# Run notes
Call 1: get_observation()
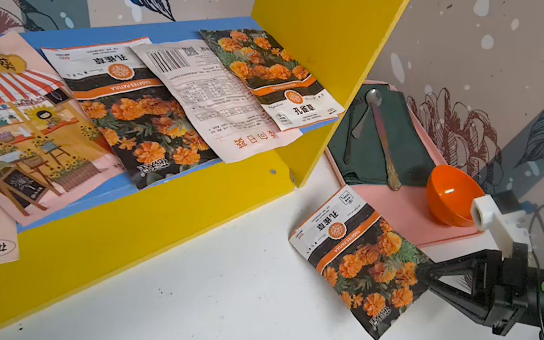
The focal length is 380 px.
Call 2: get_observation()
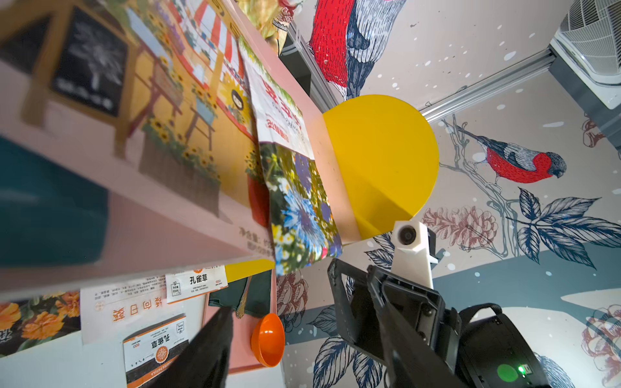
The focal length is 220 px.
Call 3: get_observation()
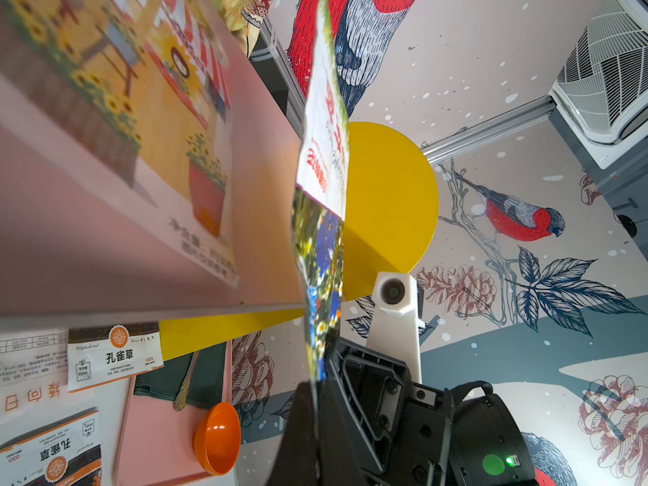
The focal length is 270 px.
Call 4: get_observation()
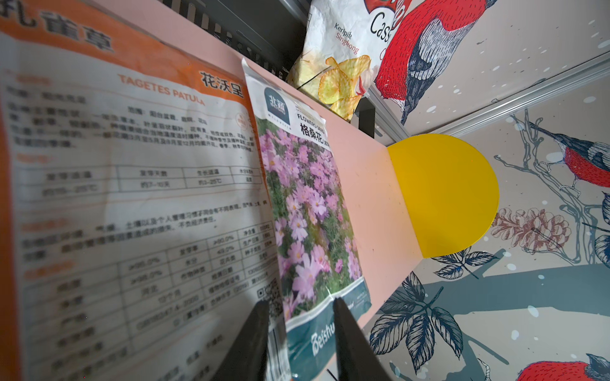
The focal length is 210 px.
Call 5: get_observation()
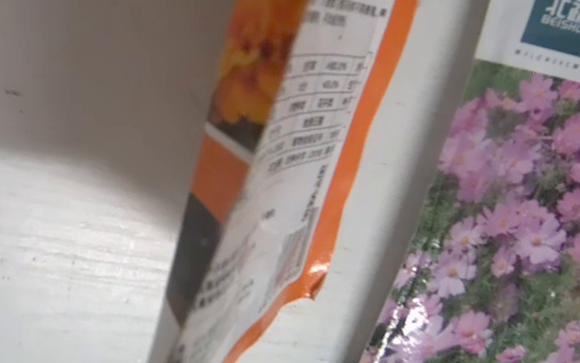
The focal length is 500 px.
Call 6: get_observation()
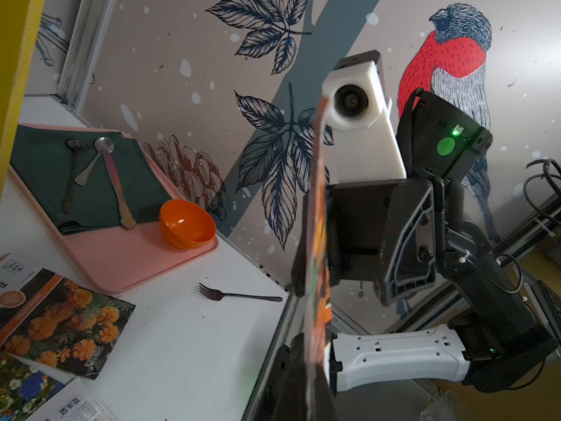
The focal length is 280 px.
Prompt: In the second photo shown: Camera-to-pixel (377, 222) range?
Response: 11.7 inches

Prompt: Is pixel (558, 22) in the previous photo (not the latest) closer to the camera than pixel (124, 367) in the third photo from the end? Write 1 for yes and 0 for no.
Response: 0

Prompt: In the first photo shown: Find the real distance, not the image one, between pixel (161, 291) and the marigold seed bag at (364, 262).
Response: 9.5 inches

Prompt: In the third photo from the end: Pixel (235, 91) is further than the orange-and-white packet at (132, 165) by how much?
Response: 2.0 inches

